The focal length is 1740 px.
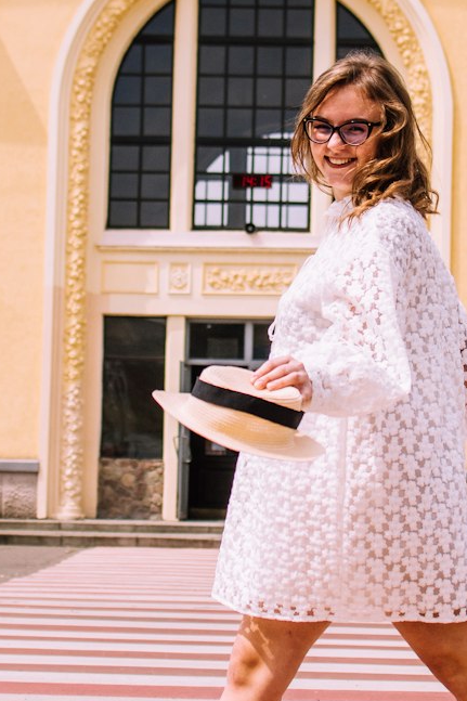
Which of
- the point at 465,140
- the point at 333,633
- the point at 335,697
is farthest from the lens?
the point at 465,140

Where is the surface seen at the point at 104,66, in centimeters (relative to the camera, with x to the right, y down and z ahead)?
(-196, -431, 2627)

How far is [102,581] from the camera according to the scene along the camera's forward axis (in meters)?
15.2

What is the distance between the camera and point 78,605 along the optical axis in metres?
12.4

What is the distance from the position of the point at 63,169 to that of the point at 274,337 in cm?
2245

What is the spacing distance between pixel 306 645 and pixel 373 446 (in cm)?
49

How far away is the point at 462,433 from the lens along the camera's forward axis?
398cm

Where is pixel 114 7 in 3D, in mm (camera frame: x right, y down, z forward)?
(-1807, -5202, 26162)

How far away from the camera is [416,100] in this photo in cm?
2529

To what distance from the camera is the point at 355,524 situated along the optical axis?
375cm

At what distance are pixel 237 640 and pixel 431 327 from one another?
32.1 inches

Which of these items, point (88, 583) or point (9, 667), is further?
point (88, 583)

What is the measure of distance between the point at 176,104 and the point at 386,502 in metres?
23.0

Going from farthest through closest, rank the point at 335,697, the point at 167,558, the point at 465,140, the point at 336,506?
the point at 465,140
the point at 167,558
the point at 335,697
the point at 336,506

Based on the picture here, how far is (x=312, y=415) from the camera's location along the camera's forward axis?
3813 millimetres

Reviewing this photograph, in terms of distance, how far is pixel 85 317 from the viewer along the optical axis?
26.2 meters

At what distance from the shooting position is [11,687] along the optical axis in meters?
7.63

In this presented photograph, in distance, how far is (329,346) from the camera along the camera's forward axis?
362 centimetres

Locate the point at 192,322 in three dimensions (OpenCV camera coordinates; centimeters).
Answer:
(-62, -43, 2645)

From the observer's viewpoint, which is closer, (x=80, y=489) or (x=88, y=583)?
(x=88, y=583)

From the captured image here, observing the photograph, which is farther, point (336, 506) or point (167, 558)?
point (167, 558)

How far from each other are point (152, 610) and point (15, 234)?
580 inches

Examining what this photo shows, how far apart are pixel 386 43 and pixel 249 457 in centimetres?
2289
